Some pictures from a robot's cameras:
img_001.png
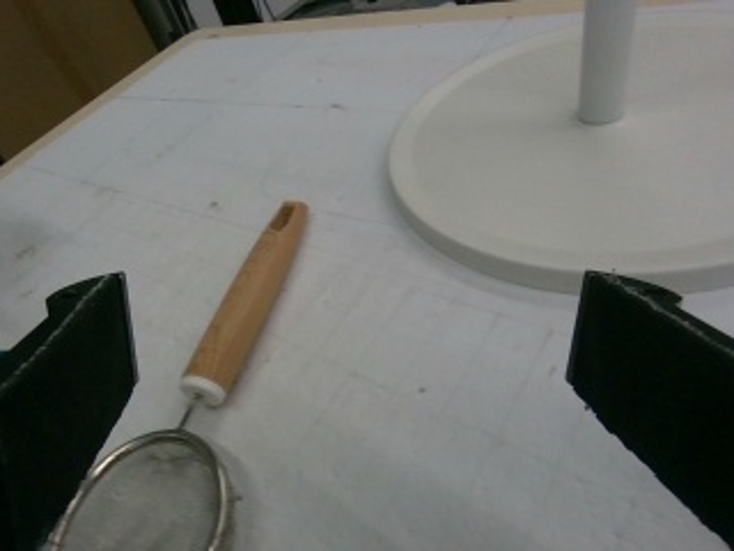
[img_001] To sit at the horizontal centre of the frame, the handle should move right.
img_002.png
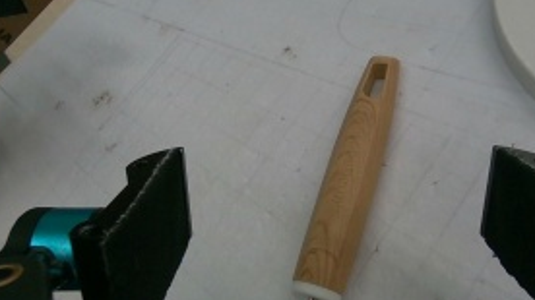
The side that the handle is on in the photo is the right.
